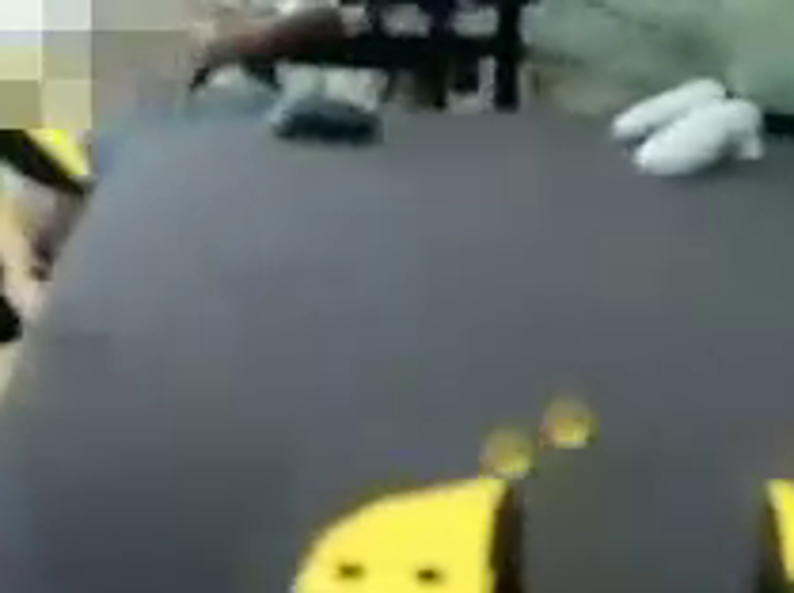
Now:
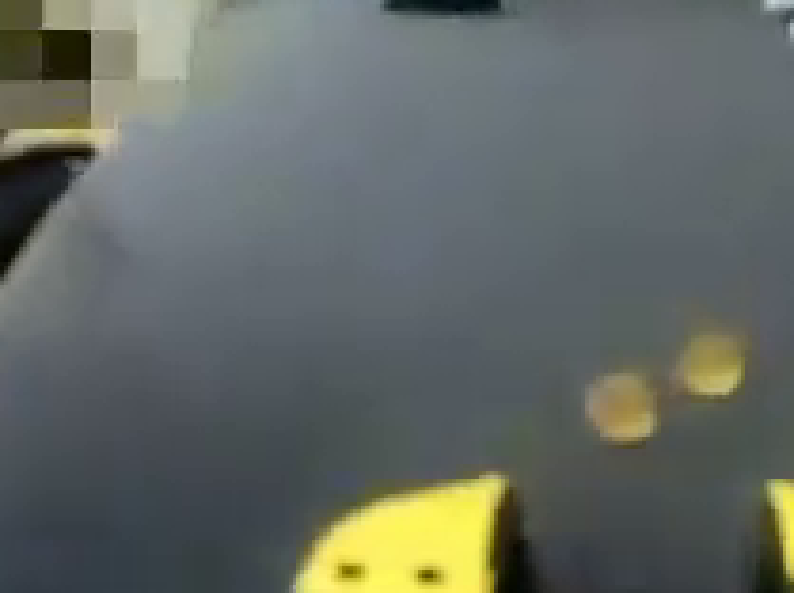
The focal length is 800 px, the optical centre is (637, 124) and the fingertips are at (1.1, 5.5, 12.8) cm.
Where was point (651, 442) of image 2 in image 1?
[529, 481]
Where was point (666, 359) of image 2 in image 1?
[535, 416]
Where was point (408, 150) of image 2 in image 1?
[318, 264]
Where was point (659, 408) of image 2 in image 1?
[532, 454]
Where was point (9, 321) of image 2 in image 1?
[14, 391]
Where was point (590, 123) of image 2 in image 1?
[465, 242]
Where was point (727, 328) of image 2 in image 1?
[579, 394]
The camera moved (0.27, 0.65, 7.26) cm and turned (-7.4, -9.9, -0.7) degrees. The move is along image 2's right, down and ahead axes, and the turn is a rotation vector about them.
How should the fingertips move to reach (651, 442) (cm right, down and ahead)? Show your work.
Match in image 1: (529, 481)
Lens distortion: too large to triangulate
Depth by eye: about 15.9 cm
Right of the camera: about 0.3 cm
Down from the camera: about 6.7 cm
Offset = (right, down, depth) - fingertips = (0.3, 6.7, 15.9) - (1.1, 5.5, 12.8) = (-0.8, 1.2, 3.1) cm
Between the fingers? no
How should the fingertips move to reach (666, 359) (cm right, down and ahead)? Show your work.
Match in image 1: (535, 416)
Lens distortion: too large to triangulate
Depth by eye: about 18.9 cm
Right of the camera = (x - centre x) * depth / focal length = (666 - 637) * 18.9 / 800 = 0.7 cm
Down from the camera = (y - centre y) * depth / focal length = (359 - 124) * 18.9 / 800 = 5.6 cm
Offset = (right, down, depth) - fingertips = (0.7, 5.6, 18.9) - (1.1, 5.5, 12.8) = (-0.4, 0.1, 6.1) cm
Between the fingers? no
